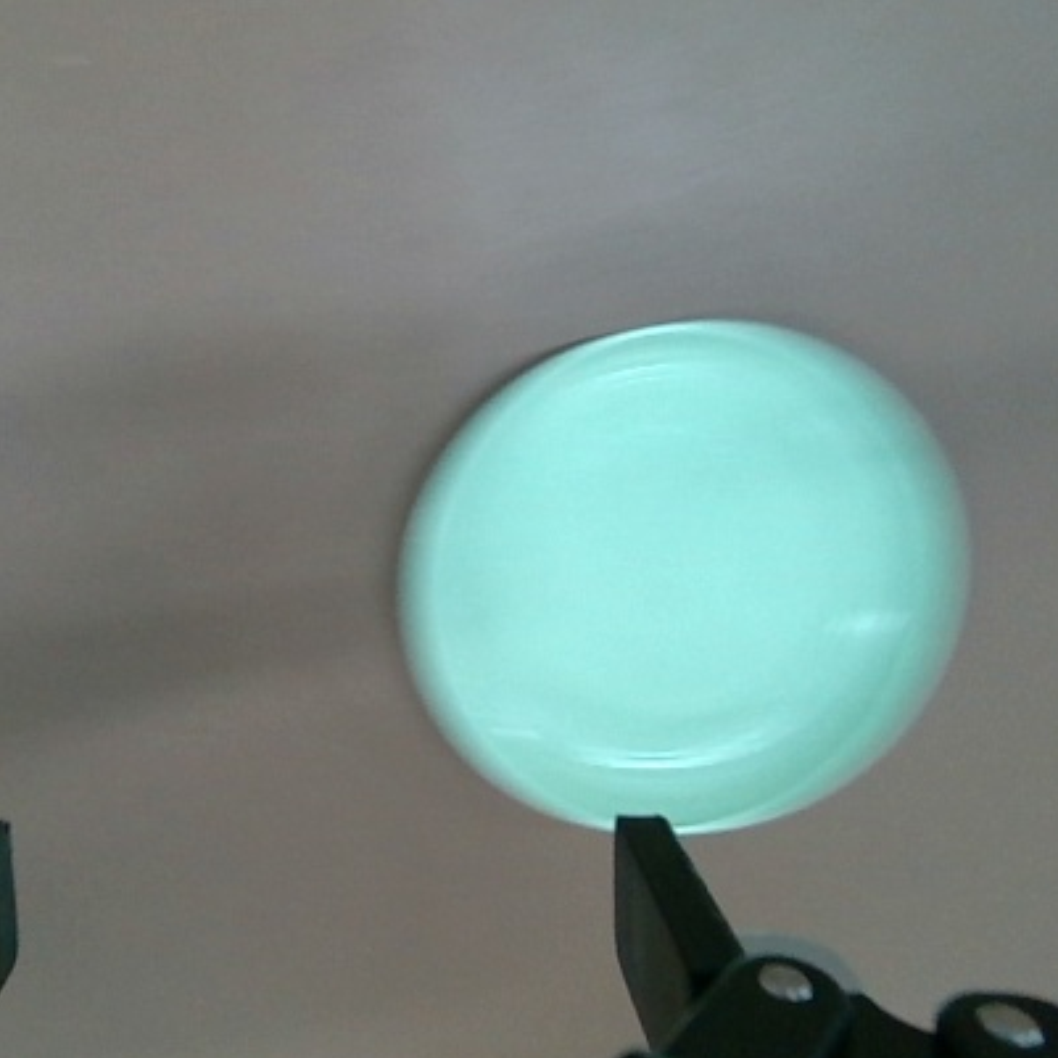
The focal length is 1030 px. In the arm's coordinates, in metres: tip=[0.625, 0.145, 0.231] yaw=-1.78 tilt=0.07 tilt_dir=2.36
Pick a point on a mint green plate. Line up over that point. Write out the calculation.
Mint green plate: pixel (682, 579)
Going straight down, the gripper lands at: (371, 512)
Offset right in the image ≈ 0.120 m
Offset up in the image ≈ -0.028 m
Image right, in the arm's axes = (cos(yaw), sin(yaw)) = (cos(-1.78), sin(-1.78)) = (-0.208, -0.978)
Image up, in the arm's axes = (-sin(yaw), cos(yaw)) = (0.978, -0.208)
Move = offset right × image right + offset up × image up = 0.120 × (-0.208, -0.978) + (-0.028) × (0.978, -0.208) = (-0.052, -0.112) m
Goal = tip + move = (0.625, 0.145) + (-0.052, -0.112) = (0.573, 0.033) m
Length of the move = √((-0.052)² + (-0.112)²) = 0.123 m
Lined up before the move (within 0.02 m)? 0.123 ≥ 0.02, so no
